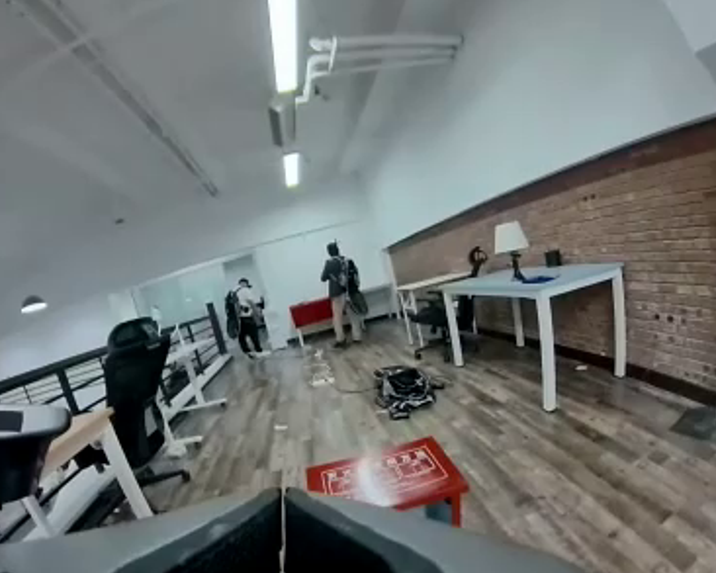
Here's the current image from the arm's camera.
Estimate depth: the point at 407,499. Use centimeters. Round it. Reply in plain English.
The z-distance from the camera to the point at 407,499 is 55 cm.
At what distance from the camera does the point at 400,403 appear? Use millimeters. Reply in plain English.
The point at 400,403 appears at a camera distance of 1988 mm.
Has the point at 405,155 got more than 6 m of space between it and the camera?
Nope
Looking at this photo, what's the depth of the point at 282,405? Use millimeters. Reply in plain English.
The estimated depth of the point at 282,405 from the camera is 2550 mm.
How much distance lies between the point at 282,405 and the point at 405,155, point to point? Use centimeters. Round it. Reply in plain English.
The 3D distance between the point at 282,405 and the point at 405,155 comes to 360 cm.
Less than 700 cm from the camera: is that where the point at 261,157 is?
Yep
